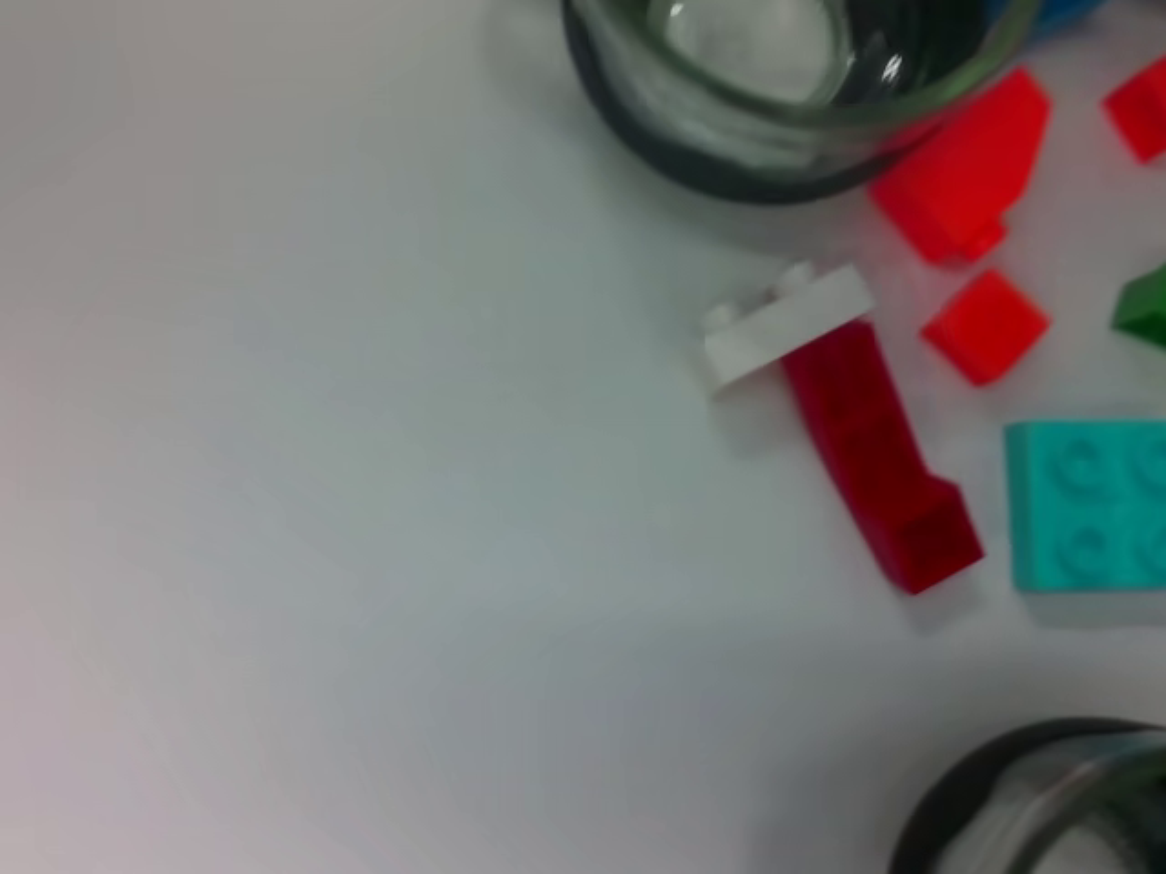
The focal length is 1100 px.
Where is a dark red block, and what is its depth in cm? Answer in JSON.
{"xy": [884, 454], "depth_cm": 20.4}
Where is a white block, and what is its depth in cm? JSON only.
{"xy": [787, 326], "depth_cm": 20.9}
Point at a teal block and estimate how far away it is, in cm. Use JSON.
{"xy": [1086, 501], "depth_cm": 20.9}
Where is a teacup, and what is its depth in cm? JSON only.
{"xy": [804, 75], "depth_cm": 22.0}
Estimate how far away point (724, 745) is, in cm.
20.5
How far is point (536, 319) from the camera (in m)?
0.21
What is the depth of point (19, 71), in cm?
20.5
